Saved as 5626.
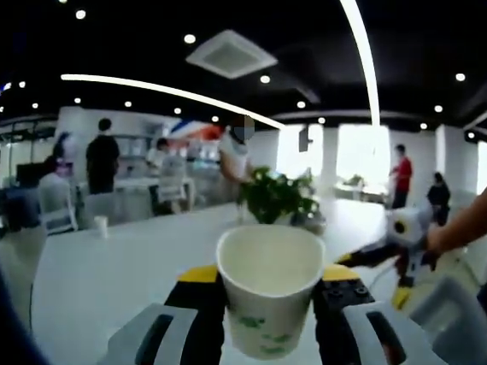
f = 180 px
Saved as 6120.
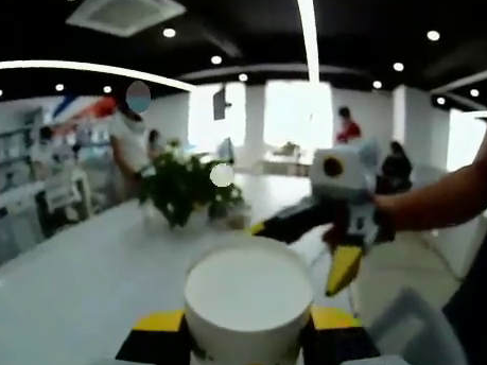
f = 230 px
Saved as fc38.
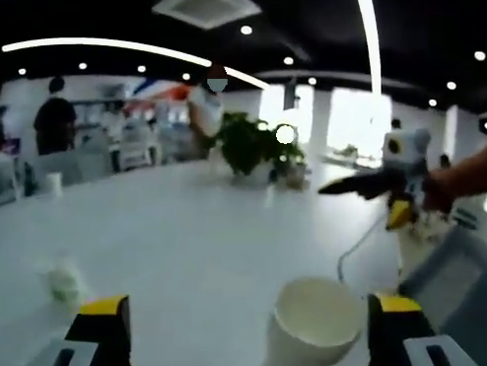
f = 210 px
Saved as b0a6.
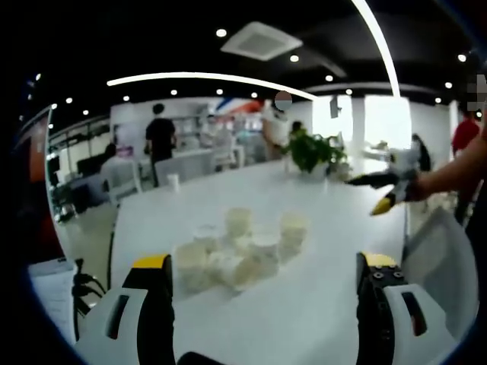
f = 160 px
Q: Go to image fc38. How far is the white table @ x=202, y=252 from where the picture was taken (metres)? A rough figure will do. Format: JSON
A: {"answer_m": 0.4}
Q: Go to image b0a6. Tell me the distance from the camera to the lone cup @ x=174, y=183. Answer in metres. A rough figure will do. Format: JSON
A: {"answer_m": 0.8}
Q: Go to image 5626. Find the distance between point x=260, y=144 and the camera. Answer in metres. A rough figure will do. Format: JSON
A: {"answer_m": 6.4}
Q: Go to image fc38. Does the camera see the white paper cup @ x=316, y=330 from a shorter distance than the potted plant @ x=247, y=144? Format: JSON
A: {"answer": true}
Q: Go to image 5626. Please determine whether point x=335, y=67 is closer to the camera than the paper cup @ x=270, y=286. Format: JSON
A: {"answer": false}
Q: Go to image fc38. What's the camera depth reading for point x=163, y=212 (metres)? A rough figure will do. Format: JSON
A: {"answer_m": 0.5}
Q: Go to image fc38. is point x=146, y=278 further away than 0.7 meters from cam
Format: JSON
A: {"answer": false}
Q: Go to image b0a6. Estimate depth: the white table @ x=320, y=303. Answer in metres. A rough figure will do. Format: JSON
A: {"answer_m": 0.2}
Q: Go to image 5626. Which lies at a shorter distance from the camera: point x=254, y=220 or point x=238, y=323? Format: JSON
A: {"answer": "point x=238, y=323"}
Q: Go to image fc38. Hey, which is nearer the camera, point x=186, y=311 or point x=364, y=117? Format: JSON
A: {"answer": "point x=186, y=311"}
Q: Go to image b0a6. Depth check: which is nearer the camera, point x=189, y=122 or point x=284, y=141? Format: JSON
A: {"answer": "point x=284, y=141"}
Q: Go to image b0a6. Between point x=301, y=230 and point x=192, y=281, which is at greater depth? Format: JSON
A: {"answer": "point x=301, y=230"}
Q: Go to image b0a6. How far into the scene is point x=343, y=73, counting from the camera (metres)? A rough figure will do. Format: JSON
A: {"answer_m": 3.1}
